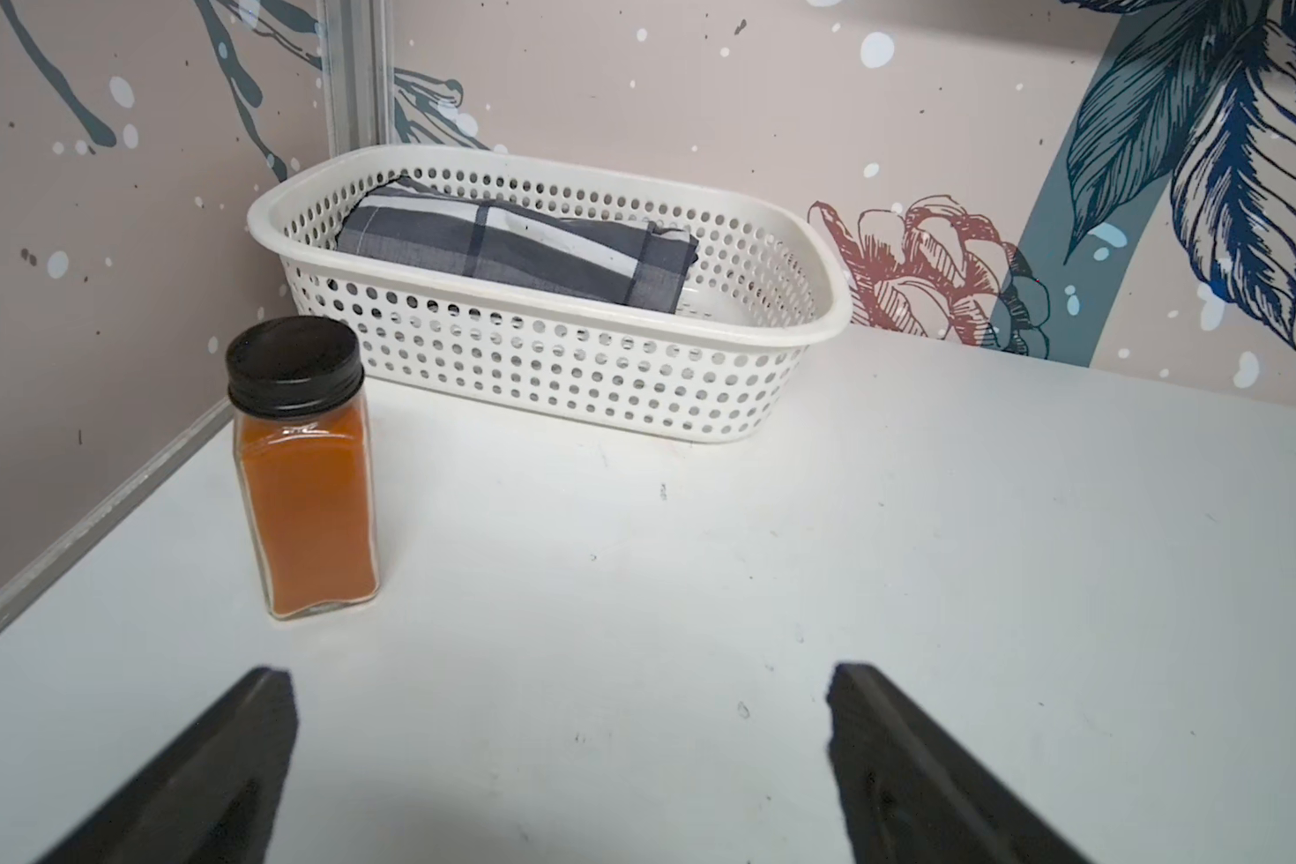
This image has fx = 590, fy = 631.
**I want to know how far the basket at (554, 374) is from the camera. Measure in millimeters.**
332 mm

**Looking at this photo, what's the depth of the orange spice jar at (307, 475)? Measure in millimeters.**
203 mm

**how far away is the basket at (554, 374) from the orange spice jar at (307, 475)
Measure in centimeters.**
15.5 cm

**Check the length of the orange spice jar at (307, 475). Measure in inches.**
4.3 in

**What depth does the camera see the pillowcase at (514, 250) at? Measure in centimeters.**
41.0 cm

